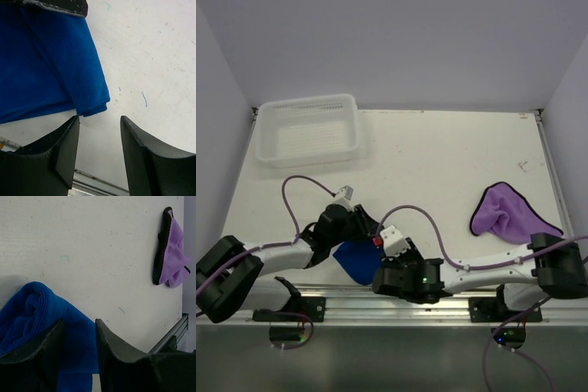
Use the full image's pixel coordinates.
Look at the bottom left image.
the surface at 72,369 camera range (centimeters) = 15.9
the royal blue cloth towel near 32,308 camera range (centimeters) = 13.8
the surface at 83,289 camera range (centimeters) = 21.3
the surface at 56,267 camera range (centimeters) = 17.9
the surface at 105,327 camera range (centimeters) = 12.0
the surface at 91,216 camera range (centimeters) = 21.8
